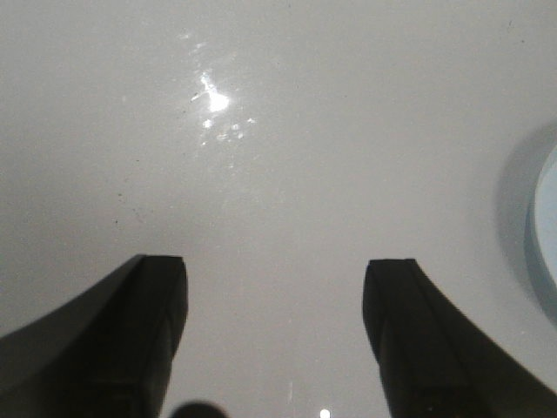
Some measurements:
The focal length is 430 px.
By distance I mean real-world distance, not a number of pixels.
How far is the point at (374,112) away from the point at (274,173)? Reply in plain English.
Best guess: 9.6 cm.
Length of the straight line joining the point at (530,392) and the point at (412,242)? Reply in plain English.
Best guess: 25.1 cm.
Does the point at (115,239) fall at a range of less than 20 cm from the camera?
no
In three-dimensional space, how far apart are the point at (452,298) and the point at (76,186)? Reply in plain English.
~28.6 cm
